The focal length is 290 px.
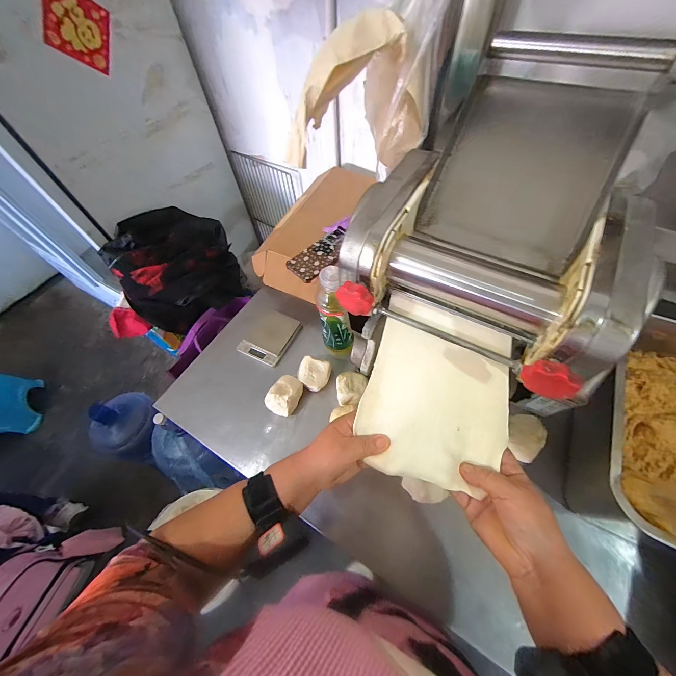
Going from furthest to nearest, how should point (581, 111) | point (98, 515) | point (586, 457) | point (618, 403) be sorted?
point (98, 515) > point (586, 457) > point (618, 403) > point (581, 111)

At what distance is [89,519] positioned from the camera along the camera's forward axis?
3.615ft

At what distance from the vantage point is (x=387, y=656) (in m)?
0.23

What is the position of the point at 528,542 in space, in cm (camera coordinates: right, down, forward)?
(17.0, 18.2, 26.2)

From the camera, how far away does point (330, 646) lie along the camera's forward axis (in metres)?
0.23

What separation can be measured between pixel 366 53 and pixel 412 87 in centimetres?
7.4

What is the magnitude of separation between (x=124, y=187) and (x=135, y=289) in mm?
314

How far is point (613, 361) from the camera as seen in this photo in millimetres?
255

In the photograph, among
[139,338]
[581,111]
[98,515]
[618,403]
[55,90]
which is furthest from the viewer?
[139,338]

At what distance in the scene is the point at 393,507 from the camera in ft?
2.65

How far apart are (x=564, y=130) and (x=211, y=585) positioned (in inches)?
26.30

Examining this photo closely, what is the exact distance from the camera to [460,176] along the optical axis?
1.274ft

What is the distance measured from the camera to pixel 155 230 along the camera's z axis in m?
0.88

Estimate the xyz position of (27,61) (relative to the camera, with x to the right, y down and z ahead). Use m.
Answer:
(-0.649, -0.577, 0.612)

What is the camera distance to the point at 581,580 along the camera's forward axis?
24.2 centimetres

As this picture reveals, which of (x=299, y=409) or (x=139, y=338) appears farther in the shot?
(x=139, y=338)

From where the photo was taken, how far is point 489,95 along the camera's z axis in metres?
0.39

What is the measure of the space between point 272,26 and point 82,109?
50.8 cm

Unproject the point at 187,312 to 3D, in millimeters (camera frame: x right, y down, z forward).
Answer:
(-465, -78, 907)

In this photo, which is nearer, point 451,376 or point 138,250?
point 451,376

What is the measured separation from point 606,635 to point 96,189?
122.0 centimetres

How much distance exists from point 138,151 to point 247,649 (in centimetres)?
114.3

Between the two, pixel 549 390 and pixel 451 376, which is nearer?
pixel 549 390
